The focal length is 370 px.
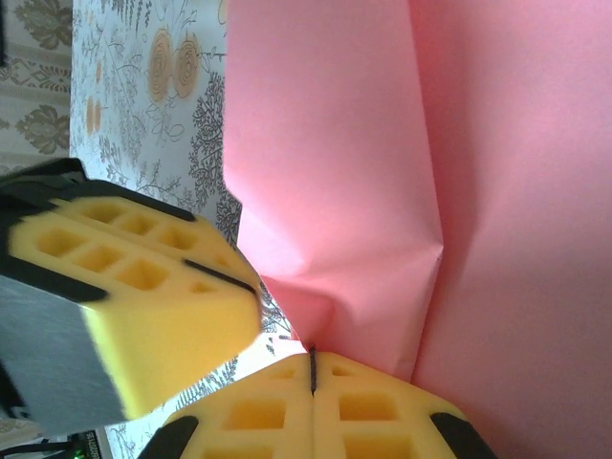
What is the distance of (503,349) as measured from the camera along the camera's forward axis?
0.066 m

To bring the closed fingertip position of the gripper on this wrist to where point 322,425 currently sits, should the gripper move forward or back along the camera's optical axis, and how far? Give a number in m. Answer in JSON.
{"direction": "back", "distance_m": 0.034}

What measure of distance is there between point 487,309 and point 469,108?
0.123ft

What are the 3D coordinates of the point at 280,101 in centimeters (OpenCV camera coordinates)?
(-0.6, -2.5, 7.3)

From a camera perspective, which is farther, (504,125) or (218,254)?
(218,254)

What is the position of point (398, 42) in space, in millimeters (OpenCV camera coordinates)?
(16, -34, 68)

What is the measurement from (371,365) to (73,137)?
51.3 centimetres

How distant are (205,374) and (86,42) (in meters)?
0.417

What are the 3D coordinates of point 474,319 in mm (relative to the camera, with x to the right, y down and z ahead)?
(31, 17, 70)

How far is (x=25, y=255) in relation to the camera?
0.085 metres

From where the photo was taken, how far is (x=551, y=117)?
5.9 cm

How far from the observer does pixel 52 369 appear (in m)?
0.088

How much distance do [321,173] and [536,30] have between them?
0.043 metres

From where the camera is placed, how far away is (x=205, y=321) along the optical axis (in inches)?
3.57

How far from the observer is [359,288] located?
0.261 ft

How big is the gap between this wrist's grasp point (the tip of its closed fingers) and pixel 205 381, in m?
0.093

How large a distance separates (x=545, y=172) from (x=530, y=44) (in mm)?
22

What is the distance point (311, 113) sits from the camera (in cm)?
7.1

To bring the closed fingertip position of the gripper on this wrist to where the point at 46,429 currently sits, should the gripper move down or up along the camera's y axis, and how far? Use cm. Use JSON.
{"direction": "down", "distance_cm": 1.8}

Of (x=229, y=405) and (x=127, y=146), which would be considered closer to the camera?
(x=229, y=405)

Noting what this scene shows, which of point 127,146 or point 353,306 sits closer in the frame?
point 353,306

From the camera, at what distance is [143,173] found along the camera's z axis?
23.1cm

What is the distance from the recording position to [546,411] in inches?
2.38

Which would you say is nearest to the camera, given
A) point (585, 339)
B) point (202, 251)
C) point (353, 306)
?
point (585, 339)

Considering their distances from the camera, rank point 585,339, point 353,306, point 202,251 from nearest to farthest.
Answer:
point 585,339
point 353,306
point 202,251

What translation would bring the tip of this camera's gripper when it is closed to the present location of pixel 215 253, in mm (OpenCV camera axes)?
(-28, -29, 14)

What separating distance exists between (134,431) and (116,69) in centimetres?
26.9
